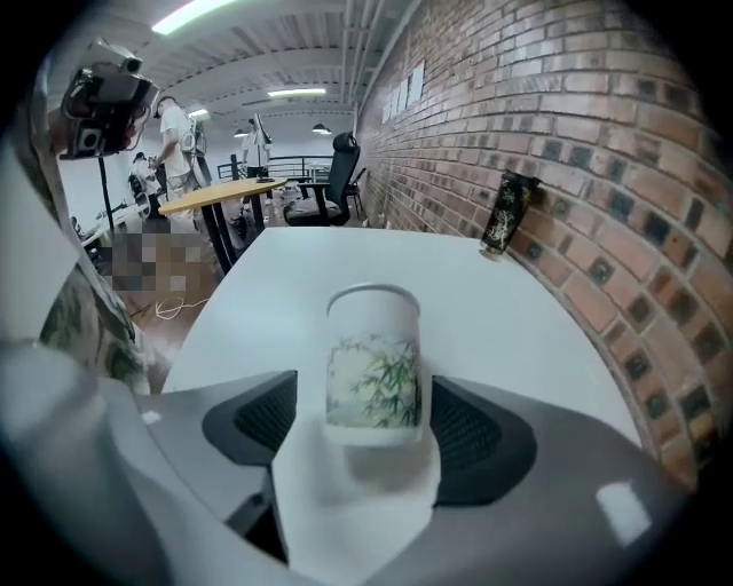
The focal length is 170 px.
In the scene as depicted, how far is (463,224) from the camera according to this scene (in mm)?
578

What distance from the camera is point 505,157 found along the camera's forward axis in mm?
340

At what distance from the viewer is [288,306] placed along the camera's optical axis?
193 millimetres

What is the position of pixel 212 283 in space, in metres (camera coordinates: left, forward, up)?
(1.411, 1.270, 0.066)

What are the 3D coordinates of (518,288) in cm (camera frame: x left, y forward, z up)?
(-29.6, 27.4, 0.3)

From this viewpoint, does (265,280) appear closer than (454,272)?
Yes

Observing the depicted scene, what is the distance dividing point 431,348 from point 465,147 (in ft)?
2.48

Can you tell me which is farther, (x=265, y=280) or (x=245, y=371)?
(x=265, y=280)

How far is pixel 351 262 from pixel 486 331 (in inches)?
8.63

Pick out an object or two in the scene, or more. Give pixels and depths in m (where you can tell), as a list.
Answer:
- bamboo-printed cup (372,357)
- white table (333,258): 0.280 m

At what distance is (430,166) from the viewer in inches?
30.20

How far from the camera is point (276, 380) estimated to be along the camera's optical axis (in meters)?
0.07

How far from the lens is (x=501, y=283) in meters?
0.28

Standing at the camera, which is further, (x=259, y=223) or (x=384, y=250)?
(x=259, y=223)

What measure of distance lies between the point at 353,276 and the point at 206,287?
1.71 metres

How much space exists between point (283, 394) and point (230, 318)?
14.8 centimetres

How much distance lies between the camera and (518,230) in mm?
352

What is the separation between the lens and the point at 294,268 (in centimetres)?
24.9
